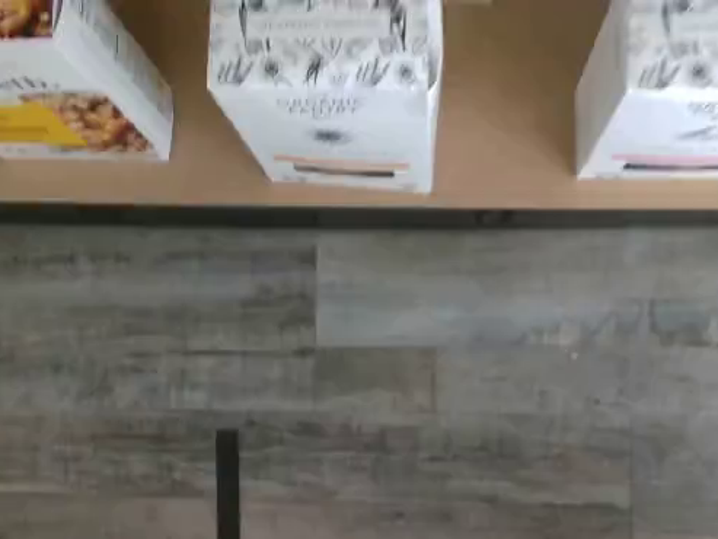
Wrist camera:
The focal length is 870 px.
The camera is 63 centimeters above the shelf.
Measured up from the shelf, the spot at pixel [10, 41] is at 20 centimeters.
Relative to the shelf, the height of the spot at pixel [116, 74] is 12 centimeters.
